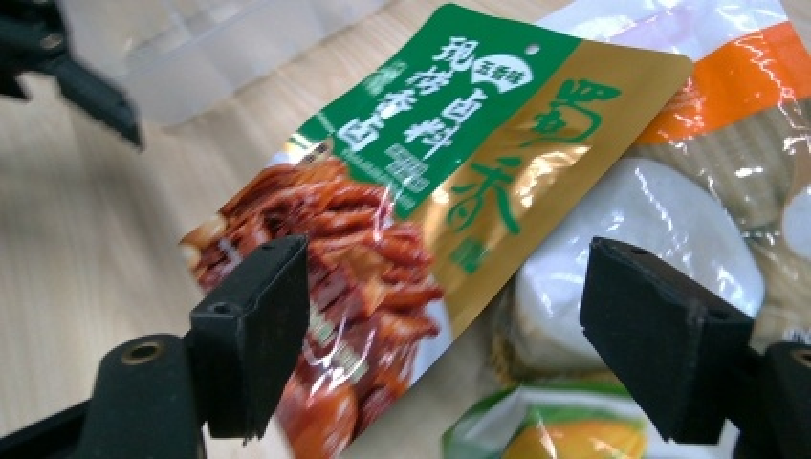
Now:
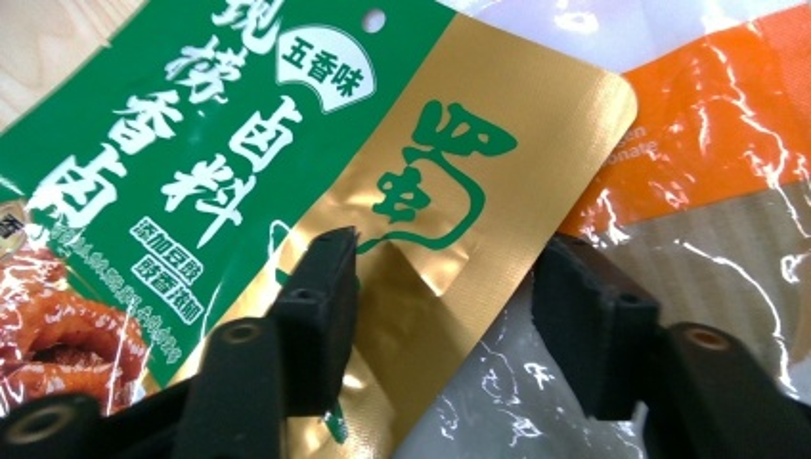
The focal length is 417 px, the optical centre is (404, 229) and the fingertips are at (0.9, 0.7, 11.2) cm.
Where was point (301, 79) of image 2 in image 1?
[486, 80]
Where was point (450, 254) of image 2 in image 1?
[579, 144]
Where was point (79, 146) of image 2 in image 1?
[359, 114]
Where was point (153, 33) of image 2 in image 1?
[400, 66]
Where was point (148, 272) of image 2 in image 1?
[395, 169]
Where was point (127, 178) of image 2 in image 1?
[384, 128]
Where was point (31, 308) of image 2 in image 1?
[328, 188]
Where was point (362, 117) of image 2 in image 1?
[523, 92]
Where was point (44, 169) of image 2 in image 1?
[343, 123]
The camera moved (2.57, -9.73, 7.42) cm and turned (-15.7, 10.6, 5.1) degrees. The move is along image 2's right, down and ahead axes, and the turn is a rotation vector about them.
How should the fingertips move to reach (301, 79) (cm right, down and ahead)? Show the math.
Same point in image 1: (486, 80)
Lens distortion: small
With the camera's turn undone = (486, 80) rotated by (15.7, -10.6, -5.1) degrees = (393, -67)
Parallax in y = -67 - 79 = -146 px
Pixels from centre = -67 - 229 = -296 px
Depth = (focal length · move down - pixels from centre · move ahead) / parallax = (417 · (-9.73) - (-296) · 7.42) / (-146) = (-4057.41 - (-2196.32)) / (-146) = -1861.09 / (-146) = 12.7 cm
Right of the camera = (x - centre x) · depth / focal length = (301 - 404) · 12.7 / 417 = -3.1 cm
Down from the camera = (y - centre y) · depth / focal length = (79 - 229) · 12.7 / 417 = -4.6 cm
From the fingertips = (right, down, depth) - fingertips = (-3.1, -4.6, 12.7) - (0.9, 0.7, 11.2) = (-4.0, -5.3, 1.5) cm
Would the fingertips close on that exact spot? no
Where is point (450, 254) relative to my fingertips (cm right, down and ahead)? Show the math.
Same point in image 1: (579, 144)
Lens distortion: small
With the camera's turn undone = (579, 144) rotated by (15.7, -10.6, -5.1) degrees = (493, 11)
Parallax in y = 11 - 254 = -243 px
Pixels from centre = 11 - 229 = -218 px
Depth = (focal length · move down - pixels from centre · move ahead) / parallax = (417 · (-9.73) - (-218) · 7.42) / (-243) = (-4057.41 - (-1617.56)) / (-243) = -2439.85 / (-243) = 10.0 cm
Right of the camera = (x - centre x) · depth / focal length = (450 - 404) · 10.0 / 417 = 1.1 cm
Down from the camera = (y - centre y) · depth / focal length = (254 - 229) · 10.0 / 417 = 0.6 cm
From the fingertips = (right, down, depth) - fingertips = (1.1, 0.6, 10.0) - (0.9, 0.7, 11.2) = (0.2, -0.1, -1.2) cm
Would the fingertips close on that exact spot? yes
